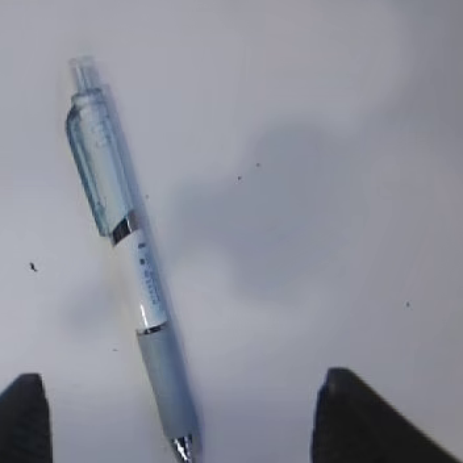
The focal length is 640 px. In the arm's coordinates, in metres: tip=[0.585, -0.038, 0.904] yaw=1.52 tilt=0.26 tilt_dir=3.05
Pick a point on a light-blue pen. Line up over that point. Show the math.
Light-blue pen: pixel (129, 247)
Where the gripper would land: (168, 272)
Error right in the picture ≈ -0.014 m
Error up in the picture ≈ 0.010 m
Picture right, in the arm's axes = (cos(yaw), sin(yaw)) = (cos(1.52), sin(1.52)) = (0.051, 0.999)
Picture up, in the arm's axes = (-sin(yaw), cos(yaw)) = (-0.999, 0.051)
Move = error right × picture right + error up × picture up = -0.014 × (0.051, 0.999) + 0.010 × (-0.999, 0.051) = (-0.011, -0.013) m
New position = tip + move = (0.585, -0.038) + (-0.011, -0.013) = (0.574, -0.051) m
Distance to move = √((-0.011)² + (-0.013)²) = 0.017 m
Lined up before moving (within 0.02 m)? 0.017 < 0.02, so yes
